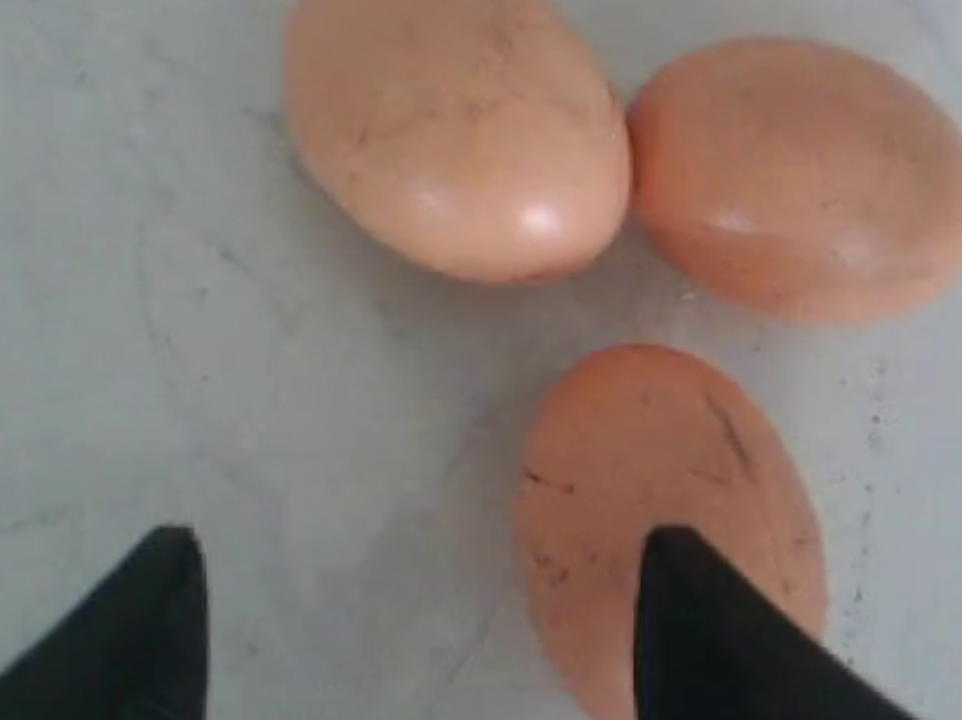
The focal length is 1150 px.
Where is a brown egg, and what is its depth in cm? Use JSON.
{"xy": [644, 439], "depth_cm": 16.5}
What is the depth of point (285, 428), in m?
0.190
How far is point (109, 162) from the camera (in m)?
0.191
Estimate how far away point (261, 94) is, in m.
0.198
